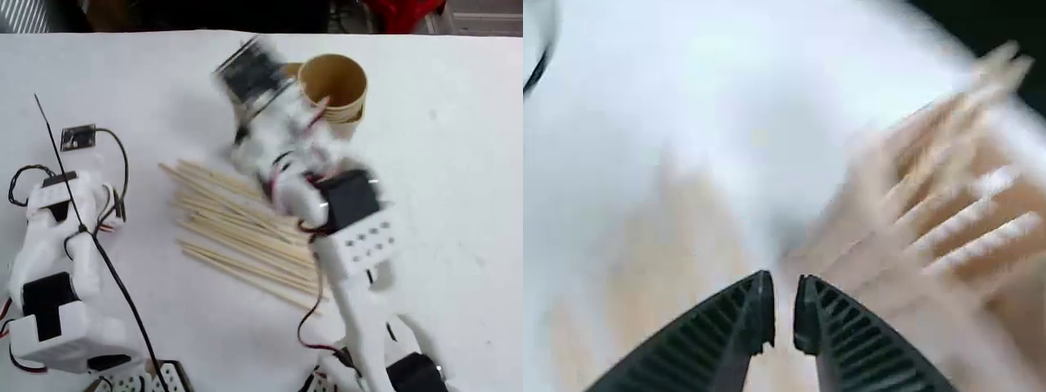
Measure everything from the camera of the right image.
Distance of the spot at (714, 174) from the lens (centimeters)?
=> Looks like 37 centimeters.
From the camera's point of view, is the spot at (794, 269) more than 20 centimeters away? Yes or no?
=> Yes.
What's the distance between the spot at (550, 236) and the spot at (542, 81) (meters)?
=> 0.12 meters
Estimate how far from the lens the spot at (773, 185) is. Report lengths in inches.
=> Maybe 15 inches.
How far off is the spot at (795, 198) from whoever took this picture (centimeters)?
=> I'd estimate 37 centimeters.
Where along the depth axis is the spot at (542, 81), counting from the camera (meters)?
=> Roughly 0.37 meters.
